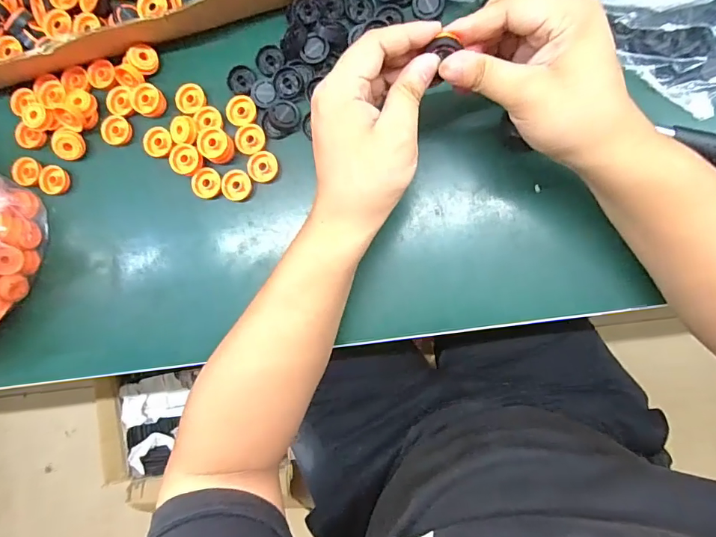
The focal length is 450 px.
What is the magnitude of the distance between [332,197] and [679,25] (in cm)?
27.7

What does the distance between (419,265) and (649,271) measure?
16.5 cm

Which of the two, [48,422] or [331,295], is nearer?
[331,295]

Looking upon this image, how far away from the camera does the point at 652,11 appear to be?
325 mm

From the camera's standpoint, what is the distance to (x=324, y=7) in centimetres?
37.4

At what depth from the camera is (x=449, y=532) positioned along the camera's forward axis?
311 mm

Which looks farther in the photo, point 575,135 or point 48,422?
point 48,422

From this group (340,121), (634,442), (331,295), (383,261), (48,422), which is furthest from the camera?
(48,422)

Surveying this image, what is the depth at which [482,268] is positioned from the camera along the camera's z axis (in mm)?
368

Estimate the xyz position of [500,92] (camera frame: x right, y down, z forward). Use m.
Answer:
(0.085, -0.106, 0.271)

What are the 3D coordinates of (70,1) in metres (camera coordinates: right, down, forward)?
(-0.247, -0.230, 0.377)

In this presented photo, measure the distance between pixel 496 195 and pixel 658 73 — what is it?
148 millimetres

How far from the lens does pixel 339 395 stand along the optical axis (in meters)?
0.52

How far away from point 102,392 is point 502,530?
979mm

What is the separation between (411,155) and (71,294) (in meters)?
0.34

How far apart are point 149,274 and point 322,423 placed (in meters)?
0.26

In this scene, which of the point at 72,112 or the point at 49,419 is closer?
the point at 72,112

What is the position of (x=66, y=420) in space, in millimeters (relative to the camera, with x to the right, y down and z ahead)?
(-859, 449, 1292)

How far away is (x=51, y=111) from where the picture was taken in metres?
0.39

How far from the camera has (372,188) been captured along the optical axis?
10.97 inches

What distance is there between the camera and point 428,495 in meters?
0.38

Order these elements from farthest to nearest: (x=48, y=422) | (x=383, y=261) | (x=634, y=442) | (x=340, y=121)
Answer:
1. (x=48, y=422)
2. (x=634, y=442)
3. (x=383, y=261)
4. (x=340, y=121)

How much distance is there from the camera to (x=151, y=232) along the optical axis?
0.40 metres
